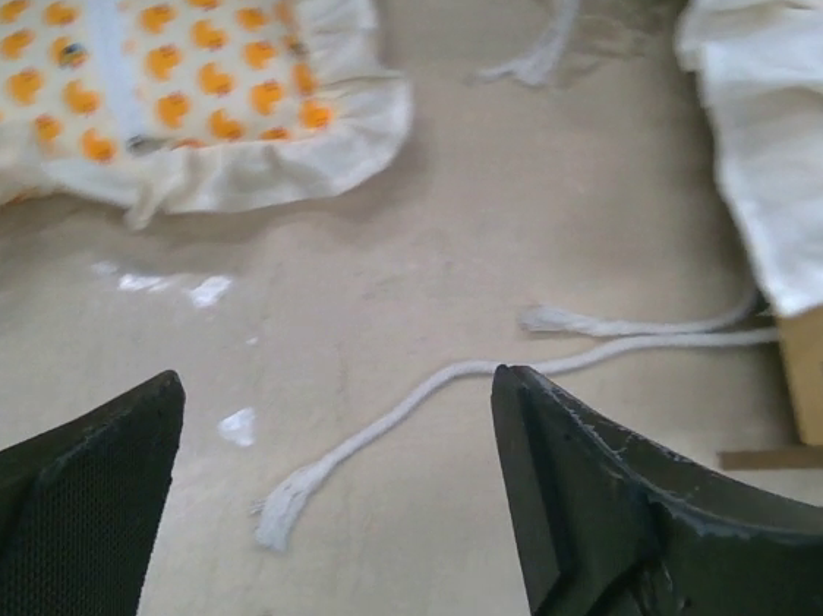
- Suppose the gripper extends 40 cm forward. Do the fingertips end up beyond the point level with the pillow located at (x=150, y=78)?
(A) Yes (B) No
- (A)
- Looking at the image, are the gripper's fingertips to the left or to the right of the pillow located at (x=150, y=78)?
(A) right (B) left
- (A)
